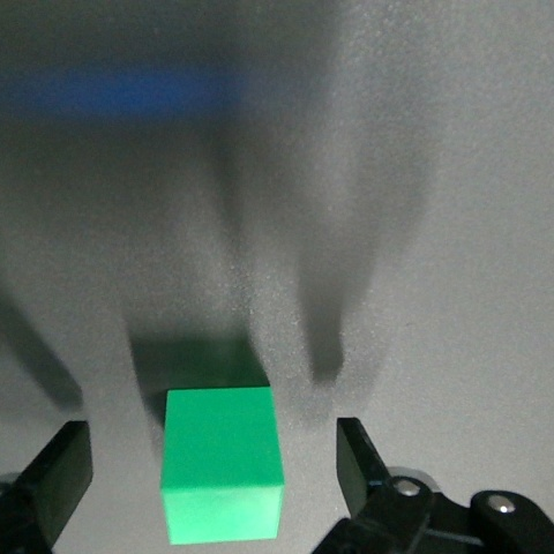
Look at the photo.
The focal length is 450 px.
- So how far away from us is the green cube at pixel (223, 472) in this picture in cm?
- approx. 12.6 centimeters
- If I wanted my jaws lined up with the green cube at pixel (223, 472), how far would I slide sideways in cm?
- right: 0.5 centimeters
